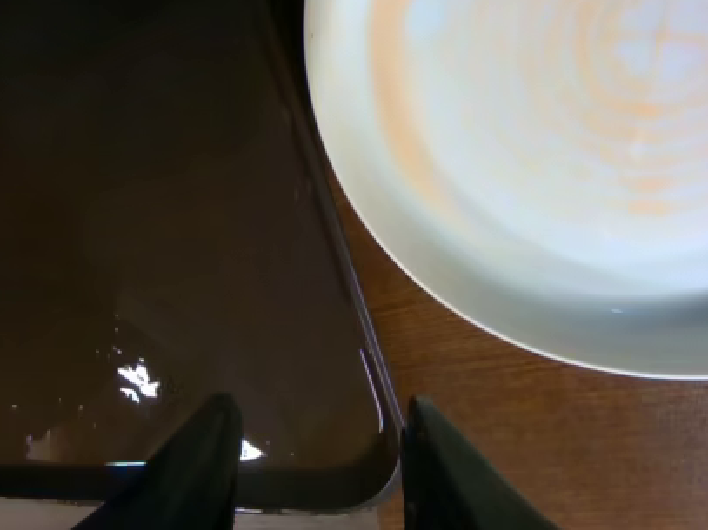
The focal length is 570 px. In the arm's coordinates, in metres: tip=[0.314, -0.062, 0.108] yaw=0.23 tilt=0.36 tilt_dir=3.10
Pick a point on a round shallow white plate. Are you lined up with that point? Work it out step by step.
Round shallow white plate: pixel (601, 113)
Going straight down, the gripper lands at: (425, 225)
Gap right in the picture ~ 0.049 m
Gap up in the picture ~ 0.038 m
Picture right, in the arm's axes = (cos(yaw), sin(yaw)) = (cos(0.23), sin(0.23)) = (0.974, 0.228)
Picture up, in the arm's axes = (-sin(yaw), cos(yaw)) = (-0.228, 0.974)
Move = gap right * picture right + gap up * picture up = 0.049 * (0.974, 0.228) + 0.038 * (-0.228, 0.974) = (0.039, 0.048) m
Target = tip + move = (0.314, -0.062) + (0.039, 0.048) = (0.353, -0.014) m
Distance to move = sqrt(0.039**2 + 0.048**2) = 0.062 m
Lined up (within 0.02 m)? 0.062 >= 0.02, so no
